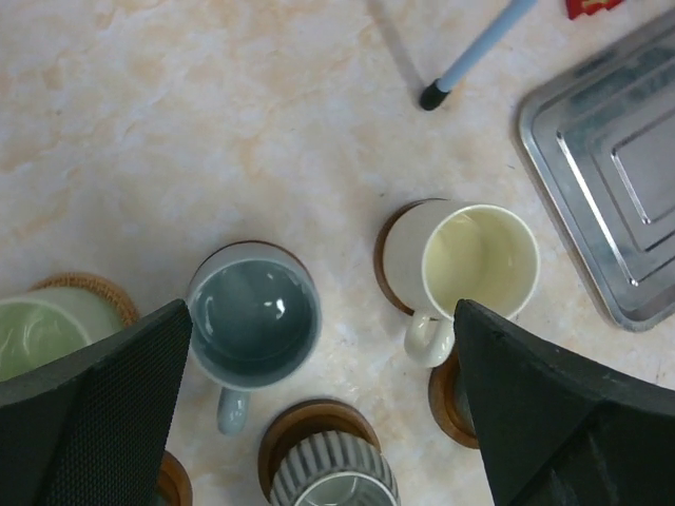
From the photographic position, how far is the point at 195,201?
38.1 centimetres

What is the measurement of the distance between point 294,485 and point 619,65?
485 mm

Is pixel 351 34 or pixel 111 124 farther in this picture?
pixel 351 34

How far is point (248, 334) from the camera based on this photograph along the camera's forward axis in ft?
1.21

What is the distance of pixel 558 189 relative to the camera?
0.44 metres

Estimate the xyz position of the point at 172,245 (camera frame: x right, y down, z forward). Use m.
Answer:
(-0.139, -0.007, 0.378)

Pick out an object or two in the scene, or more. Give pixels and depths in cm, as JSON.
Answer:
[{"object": "reddish-brown coaster", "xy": [303, 421], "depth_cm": 39.2}, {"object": "bench", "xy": [132, 127], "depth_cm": 36.9}, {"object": "mugs", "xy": [254, 316], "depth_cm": 36.8}]

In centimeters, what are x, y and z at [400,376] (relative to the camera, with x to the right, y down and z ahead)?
(5.7, 11.4, 42.0)

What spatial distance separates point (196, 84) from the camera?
378mm

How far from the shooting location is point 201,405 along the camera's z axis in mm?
386

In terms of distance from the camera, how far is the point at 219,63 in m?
0.38

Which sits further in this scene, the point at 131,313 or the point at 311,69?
the point at 311,69

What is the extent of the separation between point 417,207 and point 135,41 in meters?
0.27

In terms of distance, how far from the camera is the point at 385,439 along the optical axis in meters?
0.42

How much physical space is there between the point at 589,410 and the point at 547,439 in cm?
1.7

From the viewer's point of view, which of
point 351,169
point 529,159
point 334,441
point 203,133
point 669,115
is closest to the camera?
point 334,441

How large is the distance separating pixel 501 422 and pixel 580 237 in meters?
0.38

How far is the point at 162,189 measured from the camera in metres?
0.38
